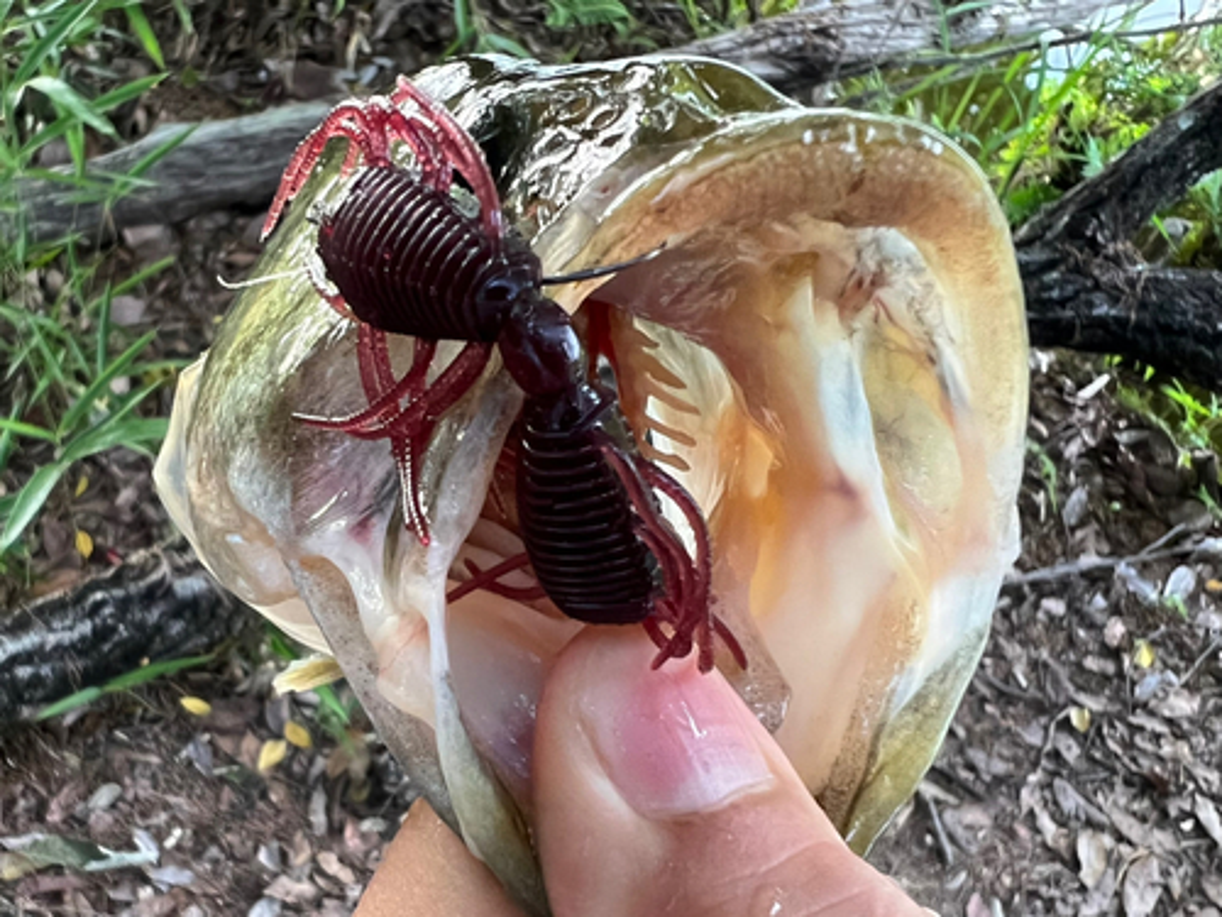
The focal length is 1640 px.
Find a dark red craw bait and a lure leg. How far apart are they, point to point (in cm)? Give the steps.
Dark red craw bait: pixel (538, 348), depth ≈ 16.6 cm
Lure leg: pixel (675, 566), depth ≈ 17.9 cm
Difference across the image ≈ 2.7 cm
Depth difference = 17.9 − 16.6 = 1.3 cm
Total distance = √(difference across the image² + depth difference²) = √(2.7² + 1.3²) = 3.0 cm
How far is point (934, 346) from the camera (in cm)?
18.7
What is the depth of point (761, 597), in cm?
20.5
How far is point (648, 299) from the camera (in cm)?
18.4
